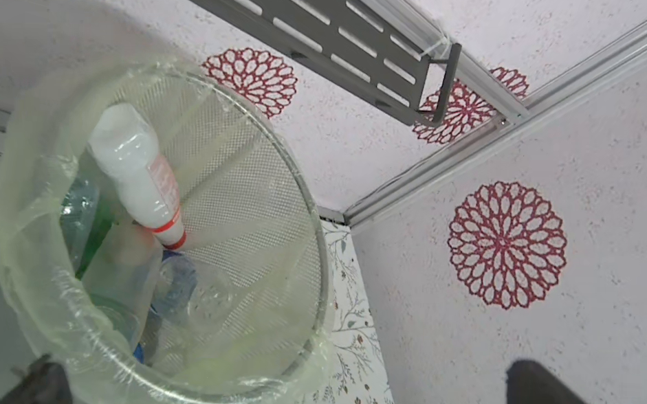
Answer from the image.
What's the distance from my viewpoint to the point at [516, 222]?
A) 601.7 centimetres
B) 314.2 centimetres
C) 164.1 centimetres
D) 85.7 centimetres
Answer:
D
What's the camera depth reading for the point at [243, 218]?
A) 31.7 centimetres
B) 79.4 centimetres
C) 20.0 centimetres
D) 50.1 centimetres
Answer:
D
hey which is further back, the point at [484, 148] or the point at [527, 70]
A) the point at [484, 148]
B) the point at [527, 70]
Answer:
A
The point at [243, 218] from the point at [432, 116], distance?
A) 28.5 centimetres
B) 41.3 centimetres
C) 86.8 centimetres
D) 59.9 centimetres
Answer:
A
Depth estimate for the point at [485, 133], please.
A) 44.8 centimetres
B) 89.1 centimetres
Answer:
B
